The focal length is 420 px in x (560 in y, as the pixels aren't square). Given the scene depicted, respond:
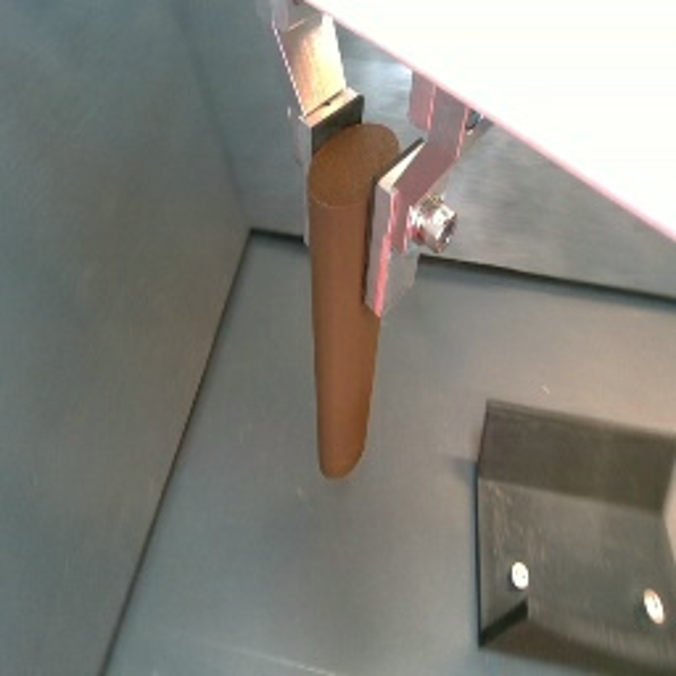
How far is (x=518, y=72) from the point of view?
2.67 inches

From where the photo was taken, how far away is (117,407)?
25.9 cm

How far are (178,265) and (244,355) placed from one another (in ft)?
0.235

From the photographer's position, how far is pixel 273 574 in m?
0.255

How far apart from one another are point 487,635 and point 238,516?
0.157 m

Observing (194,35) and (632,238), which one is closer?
(632,238)

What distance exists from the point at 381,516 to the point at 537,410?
0.371 feet

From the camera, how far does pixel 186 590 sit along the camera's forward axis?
9.87 inches

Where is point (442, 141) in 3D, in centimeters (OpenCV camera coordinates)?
(2.7, -3.6, 9.8)

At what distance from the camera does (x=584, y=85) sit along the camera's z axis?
0.205ft

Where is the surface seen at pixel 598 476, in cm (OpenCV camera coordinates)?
(17.3, 6.6, 26.4)

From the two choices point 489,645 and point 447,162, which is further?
point 489,645

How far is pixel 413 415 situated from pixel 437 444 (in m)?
0.023

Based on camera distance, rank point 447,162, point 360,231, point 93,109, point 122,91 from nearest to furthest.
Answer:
point 447,162 < point 360,231 < point 93,109 < point 122,91

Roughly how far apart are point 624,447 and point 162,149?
1.195ft

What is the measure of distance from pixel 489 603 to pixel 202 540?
17.9 cm

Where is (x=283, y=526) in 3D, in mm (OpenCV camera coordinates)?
(-30, 91, 268)

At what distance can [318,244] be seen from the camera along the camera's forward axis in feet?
0.412

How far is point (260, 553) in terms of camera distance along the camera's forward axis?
0.855ft

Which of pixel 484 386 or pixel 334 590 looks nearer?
pixel 334 590

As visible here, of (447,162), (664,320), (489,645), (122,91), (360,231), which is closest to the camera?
(447,162)

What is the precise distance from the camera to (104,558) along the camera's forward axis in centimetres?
23.6

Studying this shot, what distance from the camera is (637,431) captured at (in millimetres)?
258
